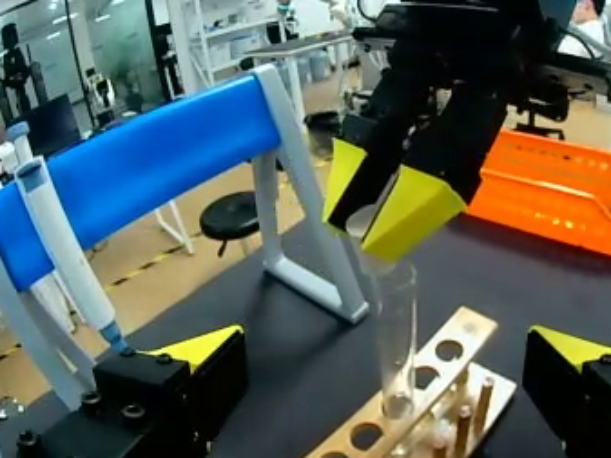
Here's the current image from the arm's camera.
What's the as-the-crow-flies distance from the surface at (272, 13) to the surface at (410, 53)?
A) 3.148 m
B) 1.161 m
C) 1.912 m
D) 5.185 m
Answer:
D
camera to the surface at (84, 147) longer than camera to the surface at (272, 13)?
A) No
B) Yes
Answer:
A
between the surface at (124, 38) and the surface at (223, 303) which is further from camera
A) the surface at (124, 38)
B) the surface at (223, 303)
Answer:
A
Does the gap between the lens and the surface at (127, 98) exceed 7 m?
A) Yes
B) No
Answer:
B
